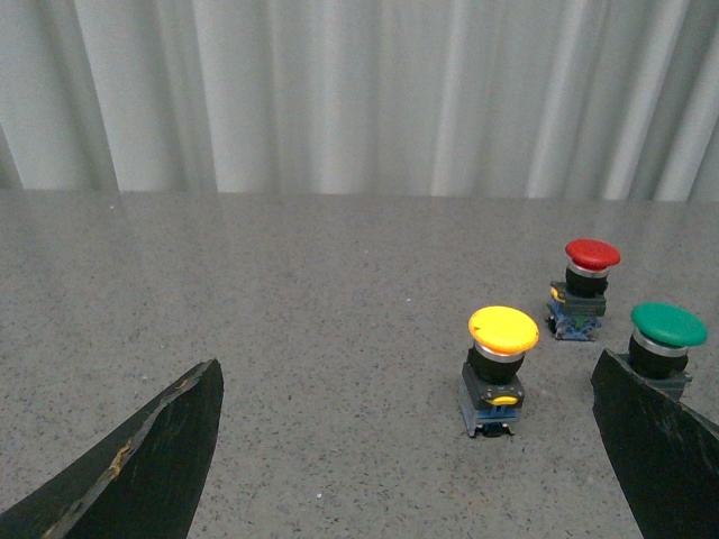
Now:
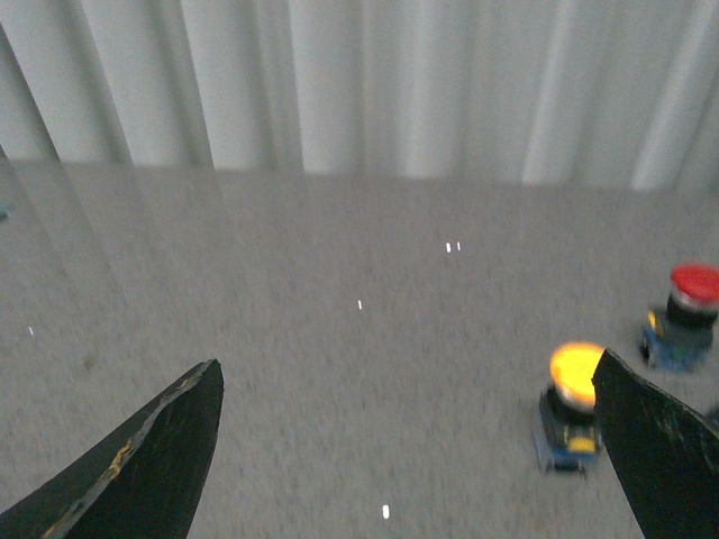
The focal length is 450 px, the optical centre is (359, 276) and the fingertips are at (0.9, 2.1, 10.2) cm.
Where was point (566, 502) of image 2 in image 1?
[495, 460]
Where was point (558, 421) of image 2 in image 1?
[482, 383]
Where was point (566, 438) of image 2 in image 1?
[490, 398]
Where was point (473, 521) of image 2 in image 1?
[409, 491]
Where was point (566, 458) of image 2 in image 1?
[492, 419]
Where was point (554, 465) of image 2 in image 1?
[481, 430]
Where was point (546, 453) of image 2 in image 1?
[473, 417]
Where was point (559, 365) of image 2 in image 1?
[477, 325]
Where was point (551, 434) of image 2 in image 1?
[475, 394]
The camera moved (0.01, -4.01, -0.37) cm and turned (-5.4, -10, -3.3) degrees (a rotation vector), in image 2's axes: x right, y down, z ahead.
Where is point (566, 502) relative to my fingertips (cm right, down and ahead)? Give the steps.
In image 1: (495, 460)
Lens distortion: small
With the camera's turn undone = (495, 460) rotated by (5.4, 10, 3.3) degrees = (569, 433)
Shift in y = 433 - 502 = -69 px
Pixels from centre = 433 - 276 = 157 px
Depth = (focal length · move down - pixels from centre · move ahead) / shift = (450 · (-4.01) - 157 · (-0.37)) / (-69) = (-1804.5 - (-58.09)) / (-69) = -1746.41 / (-69) = 25.3 cm
Right of the camera ≈ 11.8 cm
Down from the camera ≈ 13.0 cm
Offset = (right, down, depth) - fingertips = (11.8, 13.0, 25.3) - (0.9, 2.1, 10.2) = (10.9, 10.9, 15.1) cm
Between the fingers? no
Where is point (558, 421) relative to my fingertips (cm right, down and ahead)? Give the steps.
In image 1: (482, 383)
Lens distortion: small
With the camera's turn undone = (482, 383) rotated by (5.4, 10, 3.3) degrees = (563, 354)
Shift in y = 354 - 421 = -67 px
Pixels from centre = 354 - 276 = 78 px
Depth = (focal length · move down - pixels from centre · move ahead) / shift = (450 · (-4.01) - 78 · (-0.37)) / (-67) = (-1804.5 - (-28.86)) / (-67) = -1775.64 / (-67) = 26.5 cm
Right of the camera ≈ 11.8 cm
Down from the camera ≈ 8.6 cm
Offset = (right, down, depth) - fingertips = (11.8, 8.6, 26.5) - (0.9, 2.1, 10.2) = (10.9, 6.5, 16.3) cm
Between the fingers? no
